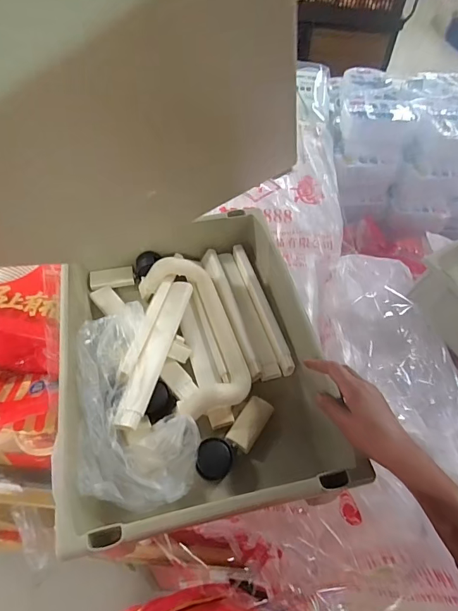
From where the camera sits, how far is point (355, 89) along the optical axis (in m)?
1.147

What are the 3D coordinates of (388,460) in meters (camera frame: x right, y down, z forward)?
(0.165, 0.161, 0.420)

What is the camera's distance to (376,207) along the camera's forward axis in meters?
1.150

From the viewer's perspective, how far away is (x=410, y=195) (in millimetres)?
1116

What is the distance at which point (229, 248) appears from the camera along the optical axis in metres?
0.720

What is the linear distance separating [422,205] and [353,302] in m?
0.609

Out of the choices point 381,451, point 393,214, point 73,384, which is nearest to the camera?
point 381,451

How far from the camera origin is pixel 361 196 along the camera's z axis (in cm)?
109.8

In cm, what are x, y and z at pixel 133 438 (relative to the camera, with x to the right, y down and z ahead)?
(-12.3, 17.0, 52.1)

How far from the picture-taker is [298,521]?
1.634ft

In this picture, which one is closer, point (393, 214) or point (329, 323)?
point (329, 323)

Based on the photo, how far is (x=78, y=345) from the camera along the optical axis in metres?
0.549

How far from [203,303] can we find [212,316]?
3.1 centimetres

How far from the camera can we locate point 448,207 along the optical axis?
3.682 feet

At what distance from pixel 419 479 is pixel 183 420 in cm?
26.5

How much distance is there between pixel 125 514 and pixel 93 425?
0.108 meters

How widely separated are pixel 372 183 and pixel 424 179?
13.0cm

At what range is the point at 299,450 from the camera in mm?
524

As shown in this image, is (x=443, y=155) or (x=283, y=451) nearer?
(x=283, y=451)

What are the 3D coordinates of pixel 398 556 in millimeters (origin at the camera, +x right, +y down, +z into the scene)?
(225, 334, 539)

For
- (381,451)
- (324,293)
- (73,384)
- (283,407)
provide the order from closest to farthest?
(381,451), (73,384), (283,407), (324,293)

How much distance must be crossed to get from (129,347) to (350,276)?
1.354ft

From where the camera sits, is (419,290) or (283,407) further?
(419,290)
